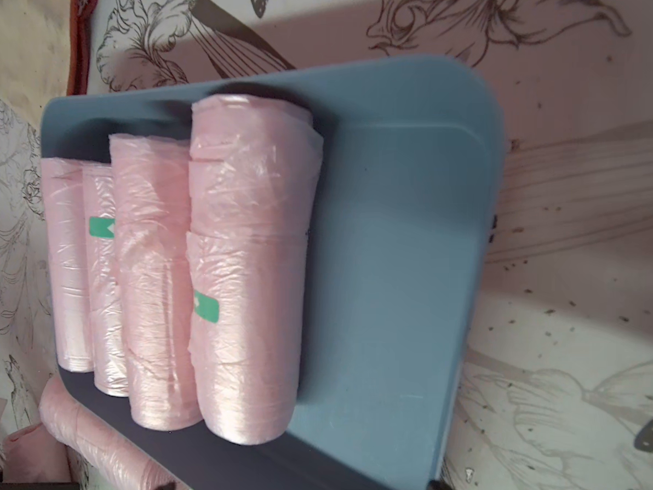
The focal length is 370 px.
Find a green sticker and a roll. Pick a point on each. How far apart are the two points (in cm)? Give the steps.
Green sticker: at (205, 302), depth ~ 16.0 cm
Roll: at (150, 160), depth ~ 16.3 cm
Difference across the image ~ 6.3 cm
Depth difference = 16.3 - 16.0 = 0.3 cm
Distance = sqrt(difference across the image**2 + depth difference**2) = sqrt(6.3**2 + 0.3**2) = 6.3 cm
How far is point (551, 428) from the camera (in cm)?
13.4
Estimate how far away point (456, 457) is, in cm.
15.5
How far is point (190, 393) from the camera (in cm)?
19.1
